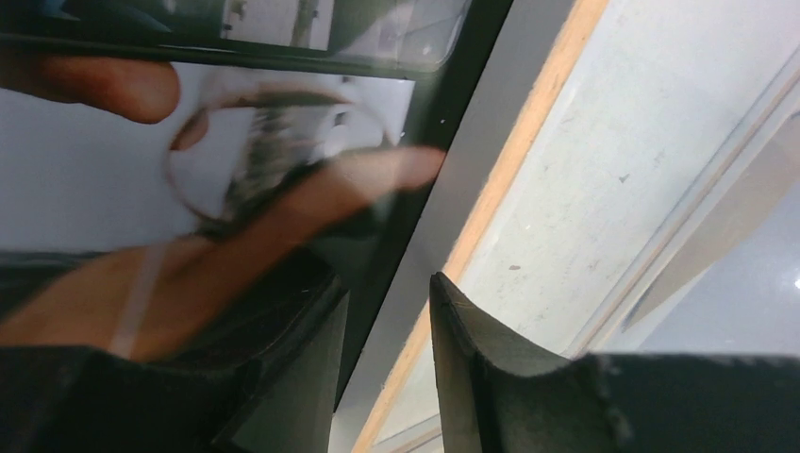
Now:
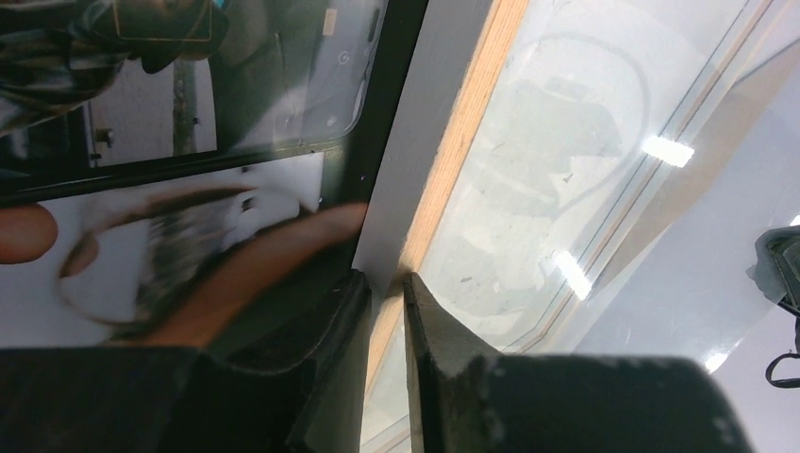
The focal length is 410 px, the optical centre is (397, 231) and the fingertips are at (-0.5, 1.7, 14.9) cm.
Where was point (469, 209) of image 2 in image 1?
[531, 185]
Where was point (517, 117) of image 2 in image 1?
[591, 90]
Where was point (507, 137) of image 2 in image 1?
[577, 111]
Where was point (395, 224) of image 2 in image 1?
[466, 183]
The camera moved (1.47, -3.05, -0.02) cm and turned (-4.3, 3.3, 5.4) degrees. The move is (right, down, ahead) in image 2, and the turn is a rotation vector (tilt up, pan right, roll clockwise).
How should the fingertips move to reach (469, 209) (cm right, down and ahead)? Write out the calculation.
In image 1: (531, 185)
Lens distortion: small
With the camera's turn undone = (531, 185) rotated by (4.3, -3.3, -5.4) degrees = (501, 143)
Disparity in y = 143 − 209 = -66 px
Pixels from centre = 143 − 231 = -88 px
Depth = (focal length × move down − pixels from centre × move ahead) ÷ disparity = (410 × (-3.05) − (-88) × (-0.02)) ÷ (-66) = (-1250.5 − 1.76) ÷ (-66) = -1252.26 ÷ (-66) = 19.0 cm
Right of the camera = (x − centre x) × depth ÷ focal length = (469 − 397) × 19.0 ÷ 410 = 3.3 cm
Down from the camera = (y − centre y) × depth ÷ focal length = (209 − 231) × 19.0 ÷ 410 = -1.0 cm
From the fingertips = (right, down, depth) − fingertips = (3.3, -1.0, 19.0) − (-0.5, 1.7, 14.9) = (3.8, -2.7, 4.1) cm
Between the fingers? no
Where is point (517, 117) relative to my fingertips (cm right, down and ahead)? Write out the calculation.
In image 1: (591, 90)
Lens distortion: small
With the camera's turn undone = (591, 90) rotated by (4.3, -3.3, -5.4) degrees = (553, 42)
Disparity in y = 42 − 117 = -75 px
Pixels from centre = 42 − 231 = -189 px
Depth = (focal length × move down − pixels from centre × move ahead) ÷ disparity = (410 × (-3.05) − (-189) × (-0.02)) ÷ (-75) = (-1250.5 − 3.78) ÷ (-75) = -1254.28 ÷ (-75) = 16.7 cm
Right of the camera = (x − centre x) × depth ÷ focal length = (517 − 397) × 16.7 ÷ 410 = 4.9 cm
Down from the camera = (y − centre y) × depth ÷ focal length = (117 − 231) × 16.7 ÷ 410 = -4.6 cm
From the fingertips = (right, down, depth) − fingertips = (4.9, -4.6, 16.7) − (-0.5, 1.7, 14.9) = (5.4, -6.3, 1.8) cm
Between the fingers? no
